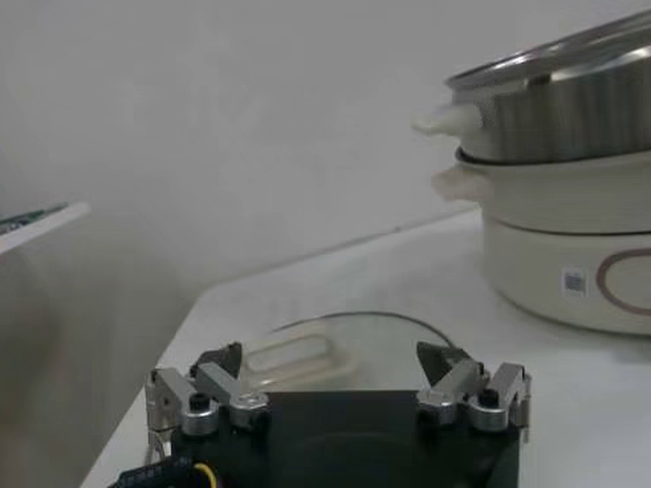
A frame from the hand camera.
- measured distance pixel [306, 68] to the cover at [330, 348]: 460 millimeters
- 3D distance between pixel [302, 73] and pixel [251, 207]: 228 millimeters
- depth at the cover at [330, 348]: 370 millimeters
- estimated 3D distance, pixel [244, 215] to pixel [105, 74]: 308 millimeters
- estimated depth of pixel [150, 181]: 719 millimeters
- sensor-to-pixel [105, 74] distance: 668 millimeters
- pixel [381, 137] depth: 692 millimeters
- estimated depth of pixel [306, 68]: 661 millimeters
